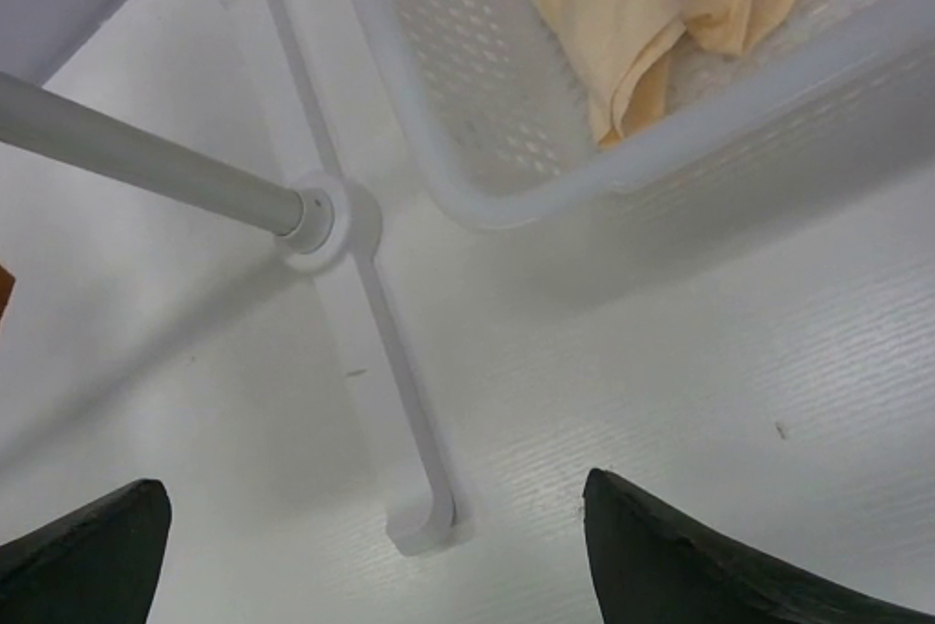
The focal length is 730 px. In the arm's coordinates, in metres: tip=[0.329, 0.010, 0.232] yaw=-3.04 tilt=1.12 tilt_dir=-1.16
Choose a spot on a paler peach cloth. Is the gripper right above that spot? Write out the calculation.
Paler peach cloth: at (617, 10)
Where the gripper would land: (634, 500)
Gap right in the image ≈ 0.021 m (measured parallel to the ground, though from here the point appears left of the landing spot)
Gap up in the image ≈ 0.196 m
Image right, in the arm's axes = (cos(yaw), sin(yaw)) = (cos(-3.04), sin(-3.04)) = (-0.995, -0.101)
Image up, in the arm's axes = (-sin(yaw), cos(yaw)) = (0.101, -0.995)
Move = gap right * image right + gap up * image up = 0.021 * (-0.995, -0.101) + 0.196 * (0.101, -0.995) = (-0.001, -0.197) m
Target = tip + move = (0.329, 0.010) + (-0.001, -0.197) = (0.328, -0.187) m
Length of the move = sqrt((-0.001)^2 + (-0.197)^2) = 0.197 m
Lined up (within 0.02 m)? 0.197 >= 0.02, so no
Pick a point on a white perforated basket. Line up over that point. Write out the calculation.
White perforated basket: at (482, 86)
Where the gripper would land: (634, 500)
Gap right in the image ≈ -0.035 m
Gap up in the image ≈ 0.175 m
Image right, in the arm's axes = (cos(yaw), sin(yaw)) = (cos(-3.04), sin(-3.04)) = (-0.995, -0.101)
Image up, in the arm's axes = (-sin(yaw), cos(yaw)) = (0.101, -0.995)
Move = gap right * image right + gap up * image up = -0.035 * (-0.995, -0.101) + 0.175 * (0.101, -0.995) = (0.053, -0.171) m
Target = tip + move = (0.329, 0.010) + (0.053, -0.171) = (0.382, -0.161) m
Length of the move = sqrt(0.053^2 + (-0.171)^2) = 0.179 m
Already lined up (within 0.02 m)? 0.179 >= 0.02, so no
